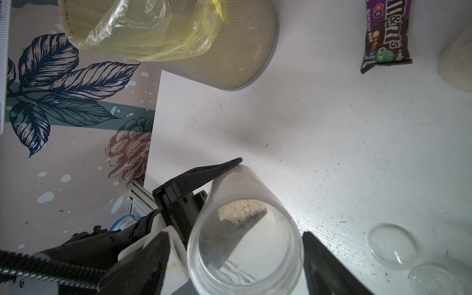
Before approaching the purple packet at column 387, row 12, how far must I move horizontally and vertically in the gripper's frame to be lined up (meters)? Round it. right: 0.22 / up: 0.14
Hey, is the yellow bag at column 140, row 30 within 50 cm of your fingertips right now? yes
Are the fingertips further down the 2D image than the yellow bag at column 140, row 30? yes
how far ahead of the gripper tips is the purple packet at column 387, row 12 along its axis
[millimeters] 241
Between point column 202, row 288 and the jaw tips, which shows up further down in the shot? point column 202, row 288
